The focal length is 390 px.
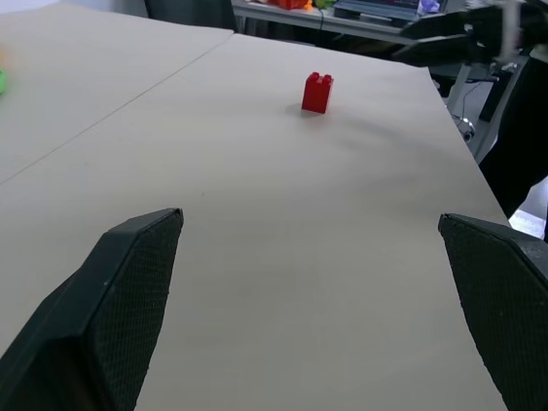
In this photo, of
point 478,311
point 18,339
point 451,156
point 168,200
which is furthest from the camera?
point 451,156

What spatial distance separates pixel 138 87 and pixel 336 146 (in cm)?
26.4

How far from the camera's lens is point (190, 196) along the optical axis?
0.294m

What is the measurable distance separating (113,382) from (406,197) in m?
0.299

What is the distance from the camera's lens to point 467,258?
86 millimetres

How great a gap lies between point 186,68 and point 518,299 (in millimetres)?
572

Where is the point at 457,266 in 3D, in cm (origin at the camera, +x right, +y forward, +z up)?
(4.4, 9.1, -1.5)

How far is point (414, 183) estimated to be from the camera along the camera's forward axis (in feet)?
1.141

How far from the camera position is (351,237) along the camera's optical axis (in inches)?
10.57

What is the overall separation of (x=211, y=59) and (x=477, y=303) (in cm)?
62.3

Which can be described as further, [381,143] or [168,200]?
[381,143]

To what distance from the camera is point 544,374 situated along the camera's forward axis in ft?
0.203

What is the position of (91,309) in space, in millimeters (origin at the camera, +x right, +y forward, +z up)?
(-28, 60, -16)

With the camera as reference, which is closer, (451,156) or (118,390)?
(118,390)

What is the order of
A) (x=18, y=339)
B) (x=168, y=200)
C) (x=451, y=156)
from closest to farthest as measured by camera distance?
1. (x=18, y=339)
2. (x=168, y=200)
3. (x=451, y=156)

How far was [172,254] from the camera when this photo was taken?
3.87 inches

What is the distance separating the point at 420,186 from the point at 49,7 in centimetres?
81.8

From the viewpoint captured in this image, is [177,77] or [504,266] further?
[177,77]

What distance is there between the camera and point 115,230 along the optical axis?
0.080 m

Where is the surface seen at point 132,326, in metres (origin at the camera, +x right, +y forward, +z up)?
(-0.026, 0.071, -0.022)

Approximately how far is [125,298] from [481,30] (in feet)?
1.318

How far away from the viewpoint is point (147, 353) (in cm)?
7.8

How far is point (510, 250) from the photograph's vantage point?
7.2 centimetres
